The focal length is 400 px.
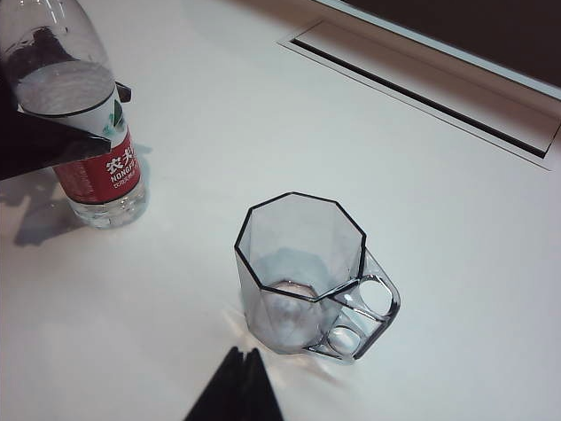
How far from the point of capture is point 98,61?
266 mm

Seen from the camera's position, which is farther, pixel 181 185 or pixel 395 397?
pixel 181 185

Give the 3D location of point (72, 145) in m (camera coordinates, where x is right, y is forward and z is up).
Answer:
(-0.140, 0.273, 0.043)

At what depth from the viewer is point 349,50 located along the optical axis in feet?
1.936

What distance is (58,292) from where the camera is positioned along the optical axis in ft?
1.046

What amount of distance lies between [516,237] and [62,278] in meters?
0.406

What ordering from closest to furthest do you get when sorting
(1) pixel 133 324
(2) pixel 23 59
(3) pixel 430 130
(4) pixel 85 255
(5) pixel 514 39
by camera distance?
(2) pixel 23 59 < (1) pixel 133 324 < (4) pixel 85 255 < (3) pixel 430 130 < (5) pixel 514 39

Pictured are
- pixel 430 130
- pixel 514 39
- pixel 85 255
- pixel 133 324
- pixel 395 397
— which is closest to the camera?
pixel 395 397

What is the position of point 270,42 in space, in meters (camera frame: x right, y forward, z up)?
(-0.014, 0.590, 0.246)

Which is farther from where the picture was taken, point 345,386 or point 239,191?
point 239,191

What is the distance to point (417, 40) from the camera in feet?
1.996

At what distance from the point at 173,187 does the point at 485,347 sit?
30.5 cm

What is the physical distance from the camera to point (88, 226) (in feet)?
1.184

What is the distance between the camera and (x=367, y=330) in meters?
0.310

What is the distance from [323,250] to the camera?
0.981ft

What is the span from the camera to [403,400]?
28.3 centimetres

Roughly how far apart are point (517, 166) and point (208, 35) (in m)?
0.444

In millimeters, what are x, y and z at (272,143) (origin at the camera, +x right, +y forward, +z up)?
(-9, 450, 75)

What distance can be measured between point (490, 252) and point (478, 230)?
2.5 centimetres

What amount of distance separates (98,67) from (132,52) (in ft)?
1.036

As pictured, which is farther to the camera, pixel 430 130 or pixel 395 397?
pixel 430 130

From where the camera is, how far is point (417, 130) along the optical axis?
18.91 inches

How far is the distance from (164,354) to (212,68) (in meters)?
0.380
